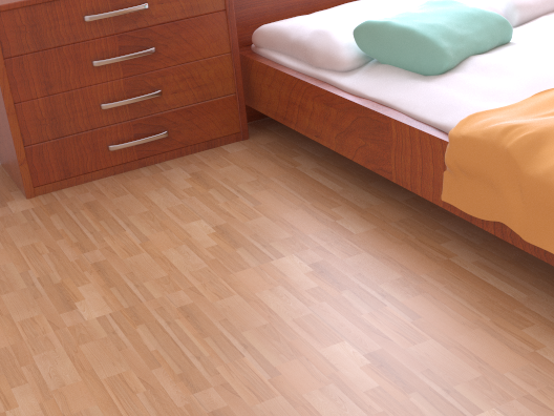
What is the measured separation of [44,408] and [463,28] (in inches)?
65.4

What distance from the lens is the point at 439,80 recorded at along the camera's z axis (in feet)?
8.67

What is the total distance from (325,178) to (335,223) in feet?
1.11

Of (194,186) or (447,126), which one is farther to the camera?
(194,186)

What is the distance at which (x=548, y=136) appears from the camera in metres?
2.11

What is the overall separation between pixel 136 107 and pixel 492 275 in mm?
1383

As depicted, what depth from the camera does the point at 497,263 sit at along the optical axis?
2.31m

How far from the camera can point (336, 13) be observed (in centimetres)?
324

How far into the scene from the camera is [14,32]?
283 centimetres

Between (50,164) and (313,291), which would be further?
(50,164)

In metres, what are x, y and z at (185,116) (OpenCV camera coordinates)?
(-0.31, -0.31, 3.18)

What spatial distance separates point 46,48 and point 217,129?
67 centimetres

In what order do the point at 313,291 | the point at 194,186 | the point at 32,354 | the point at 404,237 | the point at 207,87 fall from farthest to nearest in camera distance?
the point at 207,87 → the point at 194,186 → the point at 404,237 → the point at 313,291 → the point at 32,354

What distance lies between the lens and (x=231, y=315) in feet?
7.20

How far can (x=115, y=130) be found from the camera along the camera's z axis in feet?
10.1

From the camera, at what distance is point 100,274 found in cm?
246

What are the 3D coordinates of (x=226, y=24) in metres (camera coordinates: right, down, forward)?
(-0.17, -0.61, 3.15)

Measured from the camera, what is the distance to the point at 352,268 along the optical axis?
7.72 feet

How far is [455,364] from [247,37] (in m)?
1.78

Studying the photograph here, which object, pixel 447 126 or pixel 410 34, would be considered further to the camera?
pixel 410 34

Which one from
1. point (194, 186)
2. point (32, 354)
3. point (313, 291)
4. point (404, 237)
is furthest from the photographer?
point (194, 186)

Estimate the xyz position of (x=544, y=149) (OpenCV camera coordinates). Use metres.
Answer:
(0.58, -0.13, 2.09)

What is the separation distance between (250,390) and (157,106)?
4.77 ft
